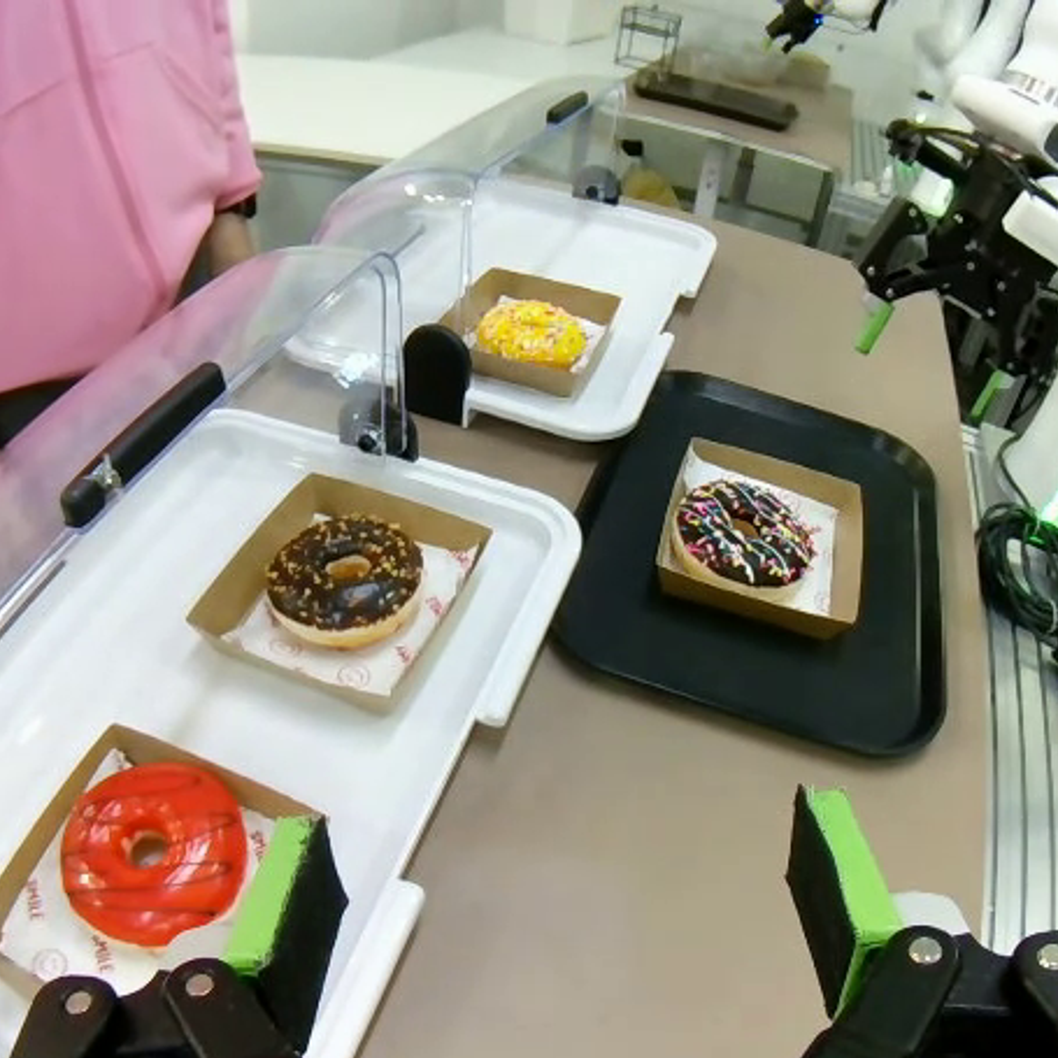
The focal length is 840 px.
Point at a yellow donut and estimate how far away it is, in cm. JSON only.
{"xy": [519, 331], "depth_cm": 68.5}
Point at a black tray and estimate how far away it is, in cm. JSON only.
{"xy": [859, 691], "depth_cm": 50.0}
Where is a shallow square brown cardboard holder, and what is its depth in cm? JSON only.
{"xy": [710, 591], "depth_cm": 51.3}
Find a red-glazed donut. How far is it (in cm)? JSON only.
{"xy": [173, 812], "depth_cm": 36.0}
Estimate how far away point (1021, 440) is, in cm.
88.7
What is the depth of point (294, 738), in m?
0.439
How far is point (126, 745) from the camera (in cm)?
39.5
